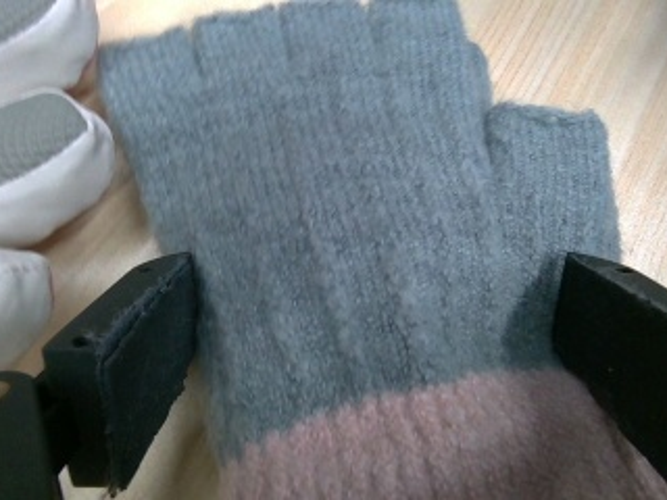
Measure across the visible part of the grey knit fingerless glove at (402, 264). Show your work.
True size ≈ 8.9 cm
Endpoints: (205, 302), (616, 223)
Size in pixels = √((616 - 205)² + (302 - 223)²) = 419 px
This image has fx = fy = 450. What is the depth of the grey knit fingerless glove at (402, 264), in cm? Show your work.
Depth = focal length × true size / size in pixels = 450 × 8.9 / 419 = 9.6 cm
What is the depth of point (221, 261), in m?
0.091
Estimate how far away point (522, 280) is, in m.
0.092
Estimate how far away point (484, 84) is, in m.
0.108
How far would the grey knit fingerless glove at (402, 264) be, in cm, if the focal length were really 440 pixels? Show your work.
Depth = focal length × true size / size in pixels = 440 × 8.9 / 419 = 9.3 cm
